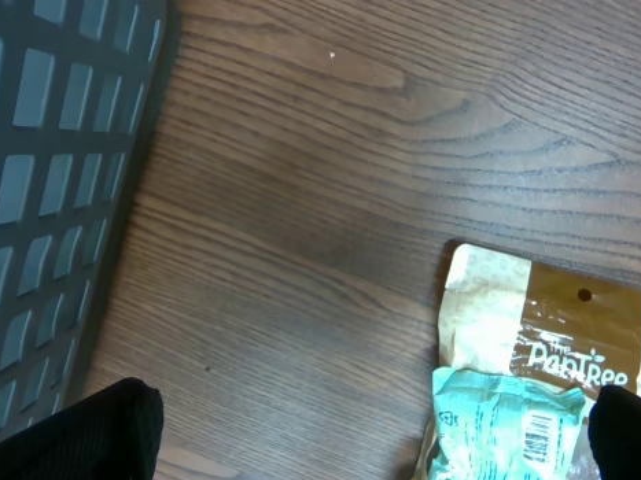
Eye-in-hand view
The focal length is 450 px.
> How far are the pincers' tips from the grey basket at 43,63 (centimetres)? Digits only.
15.3
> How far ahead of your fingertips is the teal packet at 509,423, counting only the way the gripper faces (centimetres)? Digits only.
10.0
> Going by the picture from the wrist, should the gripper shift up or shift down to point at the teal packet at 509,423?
down
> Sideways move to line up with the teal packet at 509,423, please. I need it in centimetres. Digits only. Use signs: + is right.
7.5
